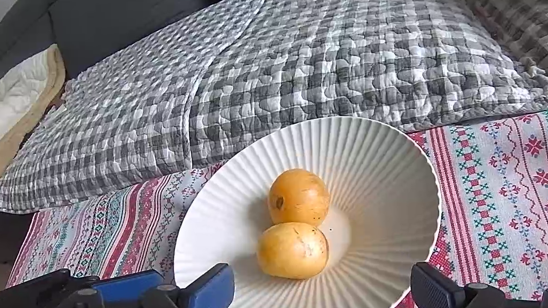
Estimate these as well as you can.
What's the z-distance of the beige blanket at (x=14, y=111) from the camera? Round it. about 87 centimetres
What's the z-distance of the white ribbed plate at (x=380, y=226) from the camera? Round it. about 26 centimetres
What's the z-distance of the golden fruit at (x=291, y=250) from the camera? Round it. about 23 centimetres
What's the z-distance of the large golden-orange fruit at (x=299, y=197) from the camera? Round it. about 27 centimetres
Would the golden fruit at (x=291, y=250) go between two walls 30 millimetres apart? nope
